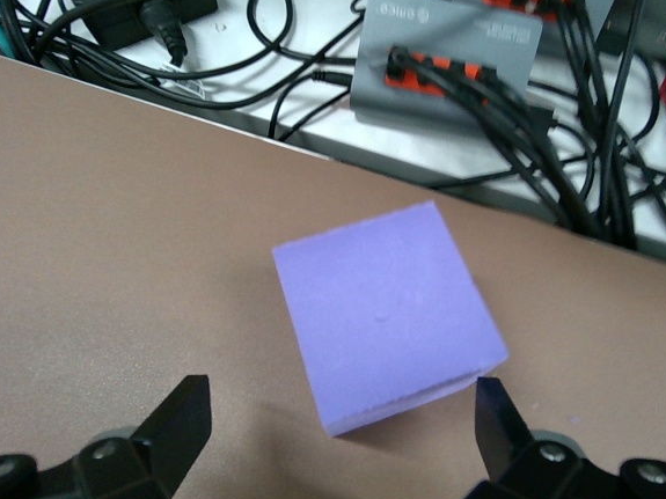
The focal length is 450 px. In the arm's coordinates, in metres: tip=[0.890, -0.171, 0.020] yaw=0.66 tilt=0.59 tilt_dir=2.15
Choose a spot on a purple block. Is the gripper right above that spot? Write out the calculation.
Purple block: pixel (396, 331)
Spot straight below the gripper: (342, 401)
Error right in the picture ≈ 0.017 m
Error up in the picture ≈ 0.015 m
Picture right, in the arm's axes = (cos(yaw), sin(yaw)) = (cos(0.66), sin(0.66)) = (0.790, 0.613)
Picture up, in the arm's axes = (-sin(yaw), cos(yaw)) = (-0.613, 0.790)
Move = error right × picture right + error up × picture up = 0.017 × (0.790, 0.613) + 0.015 × (-0.613, 0.790) = (0.004, 0.022) m
Target = tip + move = (0.890, -0.171) + (0.004, 0.022) = (0.894, -0.149) m
Distance to move = √(0.004² + 0.022²) = 0.022 m
Lined up (within 0.02 m)? 0.022 ≥ 0.02, so no
